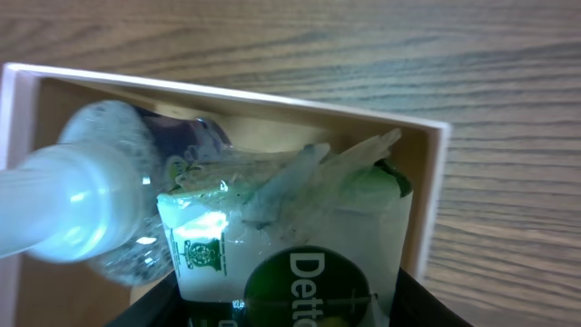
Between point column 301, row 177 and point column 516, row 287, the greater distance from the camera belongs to point column 516, row 287.
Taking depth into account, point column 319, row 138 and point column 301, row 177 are fifteen centimetres apart.
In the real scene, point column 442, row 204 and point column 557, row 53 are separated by twelve centimetres, point to point.
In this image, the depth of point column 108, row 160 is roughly ten centimetres.
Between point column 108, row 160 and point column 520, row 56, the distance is twenty-three centimetres.
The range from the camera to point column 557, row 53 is eighteen centimetres.
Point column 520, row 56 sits eighteen centimetres from the camera.
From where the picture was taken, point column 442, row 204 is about twenty centimetres away.
